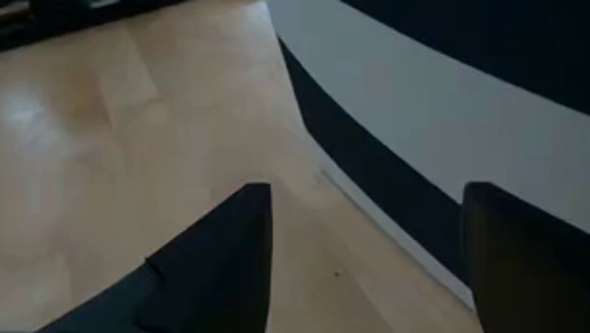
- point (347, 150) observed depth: 31.5 cm.
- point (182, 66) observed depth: 59.0 cm.
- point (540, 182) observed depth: 15.2 cm.
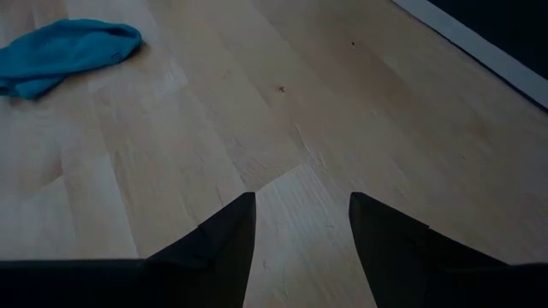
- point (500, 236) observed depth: 14.5 cm.
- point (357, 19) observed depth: 23.4 cm.
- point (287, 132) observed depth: 20.4 cm.
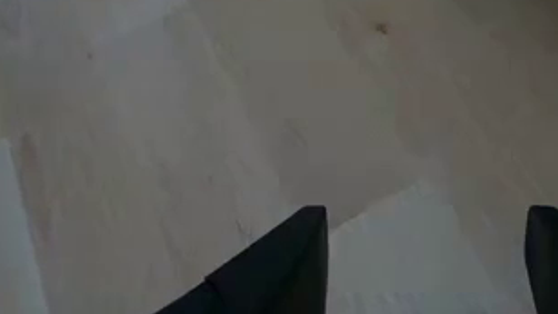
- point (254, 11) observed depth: 24.8 cm.
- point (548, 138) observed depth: 18.4 cm.
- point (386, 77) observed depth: 21.4 cm.
